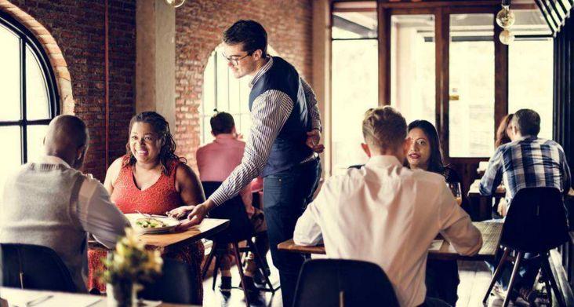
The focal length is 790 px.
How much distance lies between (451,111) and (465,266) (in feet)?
12.2

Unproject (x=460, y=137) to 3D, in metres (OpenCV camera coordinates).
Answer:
(2.37, -0.22, 10.80)

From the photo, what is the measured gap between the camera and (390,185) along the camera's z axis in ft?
9.25

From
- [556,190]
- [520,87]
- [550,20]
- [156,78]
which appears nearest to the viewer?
[556,190]

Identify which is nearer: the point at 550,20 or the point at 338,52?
the point at 550,20

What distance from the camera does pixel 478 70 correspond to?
1066 centimetres

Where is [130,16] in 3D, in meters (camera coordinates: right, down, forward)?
(-1.33, -1.17, 6.74)

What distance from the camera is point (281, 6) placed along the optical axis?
10047mm

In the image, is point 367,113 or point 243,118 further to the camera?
point 243,118

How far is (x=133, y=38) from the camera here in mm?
6801

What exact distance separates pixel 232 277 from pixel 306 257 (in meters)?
2.80

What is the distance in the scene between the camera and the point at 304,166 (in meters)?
4.19

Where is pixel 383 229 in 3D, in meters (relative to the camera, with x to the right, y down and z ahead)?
(0.34, 0.27, 2.78)

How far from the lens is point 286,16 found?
10.2 m

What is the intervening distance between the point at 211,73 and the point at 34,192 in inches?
214

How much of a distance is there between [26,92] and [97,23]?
2.86 feet

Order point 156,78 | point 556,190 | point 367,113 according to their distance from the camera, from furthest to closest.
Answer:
point 156,78, point 556,190, point 367,113

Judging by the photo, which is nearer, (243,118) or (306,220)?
(306,220)

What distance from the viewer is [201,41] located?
7910 millimetres

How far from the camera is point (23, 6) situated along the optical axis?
216 inches

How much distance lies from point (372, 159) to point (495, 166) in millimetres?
3345

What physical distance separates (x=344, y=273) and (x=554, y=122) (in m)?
7.07

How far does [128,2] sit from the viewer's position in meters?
6.71
